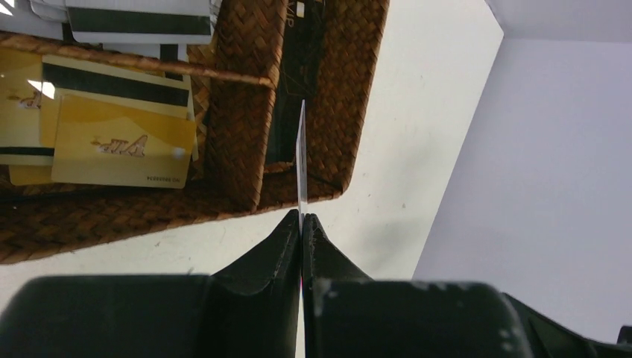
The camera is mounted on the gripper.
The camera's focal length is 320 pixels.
The real width of the tan-gold card at (124, 145) is roughly five centimetres.
Of the tan-gold card at (124, 145) and the white card at (20, 22), the lower depth value goes to the white card.
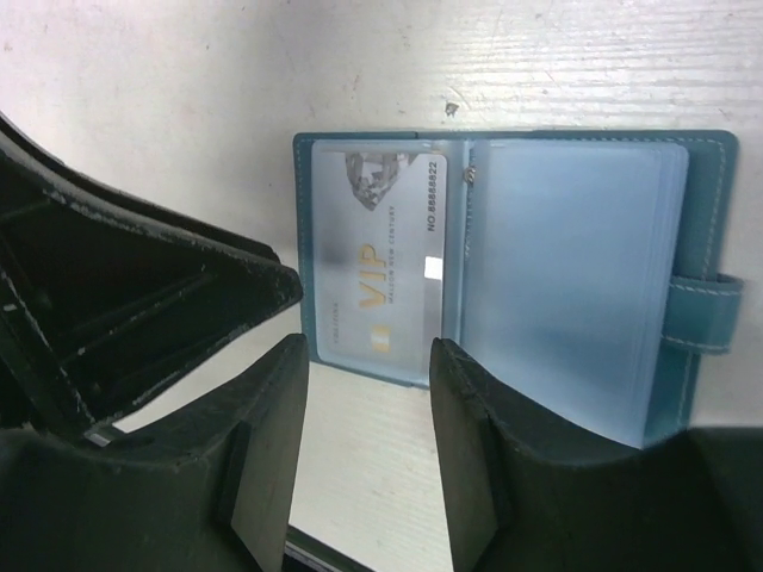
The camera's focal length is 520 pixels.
Of the credit card at (379, 187) and the card holder at (583, 298), the lower depth value goes to the card holder.
